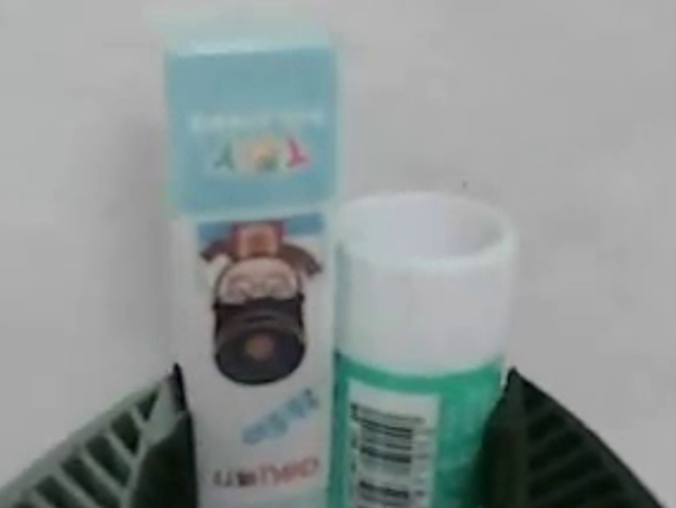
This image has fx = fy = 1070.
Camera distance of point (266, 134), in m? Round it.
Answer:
Approximately 0.11 m
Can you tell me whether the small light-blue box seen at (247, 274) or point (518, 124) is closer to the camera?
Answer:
The small light-blue box seen at (247, 274)
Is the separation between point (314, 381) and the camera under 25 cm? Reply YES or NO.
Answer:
YES
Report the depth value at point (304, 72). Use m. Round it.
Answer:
Approximately 0.11 m
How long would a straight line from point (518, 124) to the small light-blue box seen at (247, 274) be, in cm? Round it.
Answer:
Approximately 5 cm
